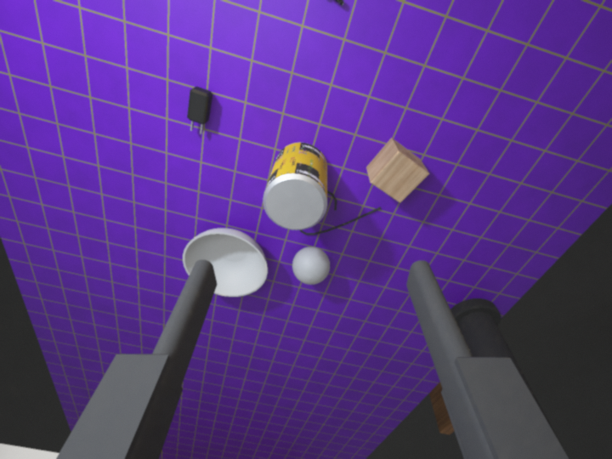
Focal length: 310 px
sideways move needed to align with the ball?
0.2 centimeters to the right
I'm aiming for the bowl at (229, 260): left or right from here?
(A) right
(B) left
B
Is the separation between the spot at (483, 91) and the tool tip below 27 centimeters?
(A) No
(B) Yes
A
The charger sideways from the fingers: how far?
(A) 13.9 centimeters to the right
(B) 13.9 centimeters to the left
B
